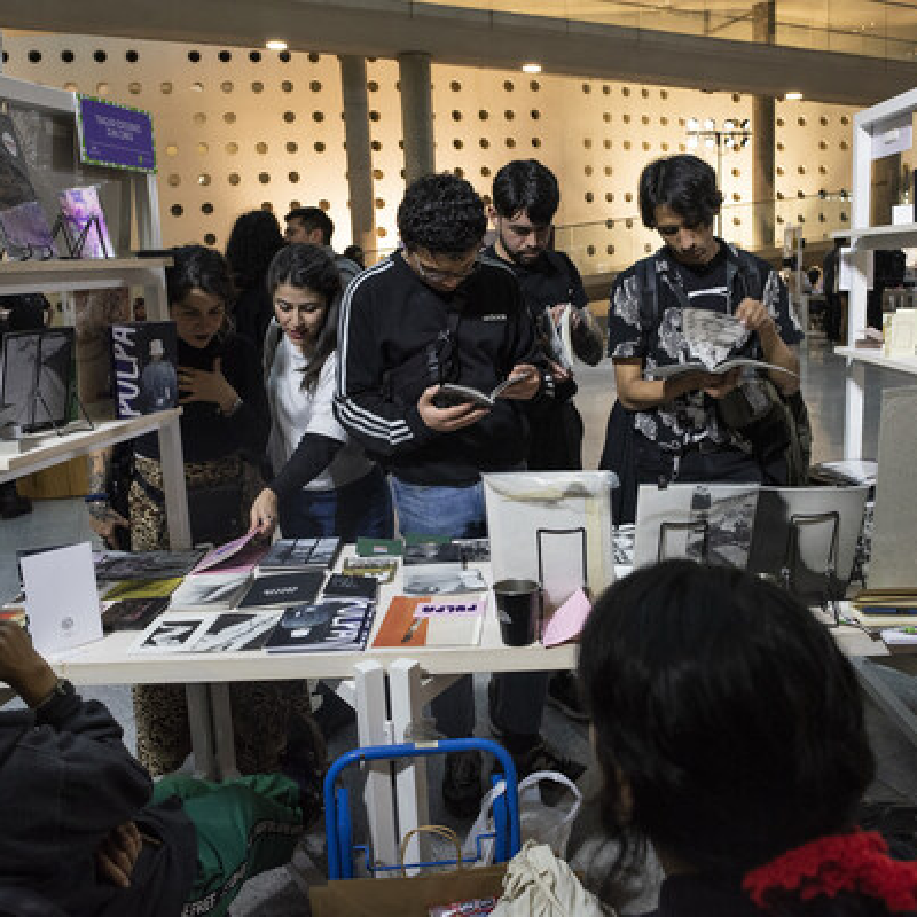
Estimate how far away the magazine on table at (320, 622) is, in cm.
192.8
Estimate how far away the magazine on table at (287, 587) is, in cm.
216.4
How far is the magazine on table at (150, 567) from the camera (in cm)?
244.1
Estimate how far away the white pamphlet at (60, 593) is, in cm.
188.1
